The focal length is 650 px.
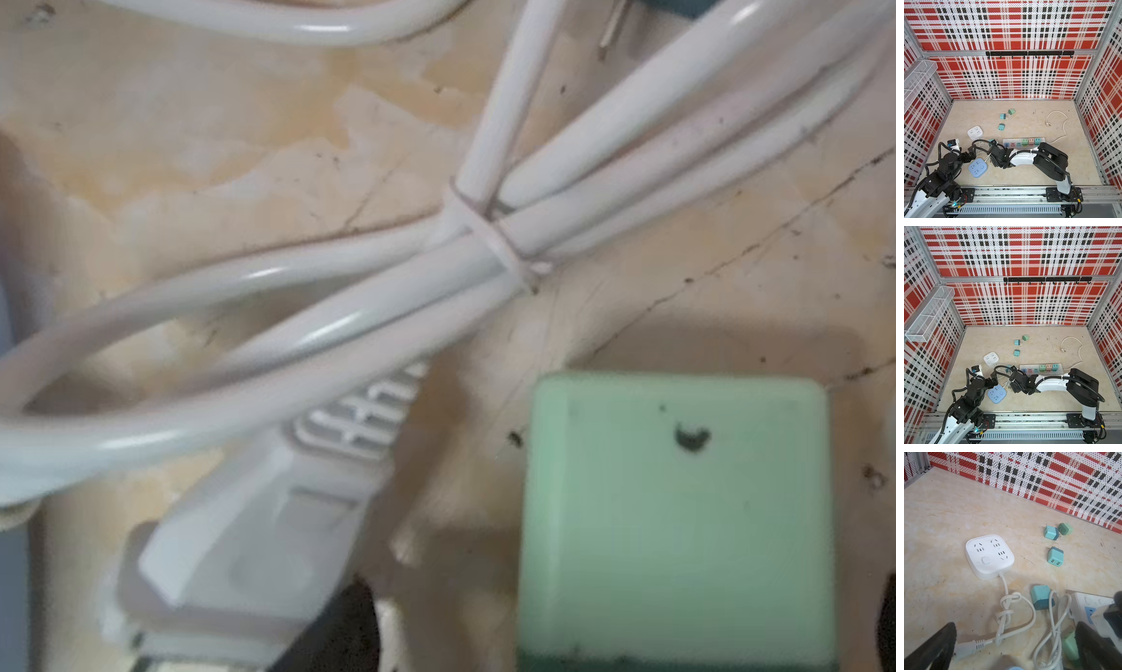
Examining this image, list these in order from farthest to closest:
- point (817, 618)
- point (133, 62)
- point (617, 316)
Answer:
1. point (133, 62)
2. point (617, 316)
3. point (817, 618)

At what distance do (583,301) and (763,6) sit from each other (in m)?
0.056

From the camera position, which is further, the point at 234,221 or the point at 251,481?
the point at 234,221

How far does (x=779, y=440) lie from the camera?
7.6cm

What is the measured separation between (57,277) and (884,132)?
145mm

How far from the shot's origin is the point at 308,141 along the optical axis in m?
0.122

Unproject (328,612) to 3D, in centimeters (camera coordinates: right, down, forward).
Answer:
(-1.4, 3.3, 9.6)

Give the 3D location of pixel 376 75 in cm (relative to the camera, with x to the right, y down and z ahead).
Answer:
(-1.2, -4.3, 11.8)

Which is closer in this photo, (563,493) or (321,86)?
(563,493)

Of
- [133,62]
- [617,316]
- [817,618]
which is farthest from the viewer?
[133,62]

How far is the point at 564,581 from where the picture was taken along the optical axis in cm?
8.5

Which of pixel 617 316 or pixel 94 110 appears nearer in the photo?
pixel 617 316

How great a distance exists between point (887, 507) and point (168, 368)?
0.121m

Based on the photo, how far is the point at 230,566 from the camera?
0.098m

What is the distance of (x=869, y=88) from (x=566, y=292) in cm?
6.2

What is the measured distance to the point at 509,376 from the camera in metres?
0.111

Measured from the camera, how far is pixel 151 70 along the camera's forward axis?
130 mm

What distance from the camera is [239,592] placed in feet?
0.324

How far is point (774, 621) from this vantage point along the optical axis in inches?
3.07

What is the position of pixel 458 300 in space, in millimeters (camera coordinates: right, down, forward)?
(2, -5, 89)

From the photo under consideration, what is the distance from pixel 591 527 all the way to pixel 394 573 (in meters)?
0.043

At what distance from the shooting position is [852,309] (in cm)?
9.5

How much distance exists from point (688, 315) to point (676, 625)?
4.4 centimetres
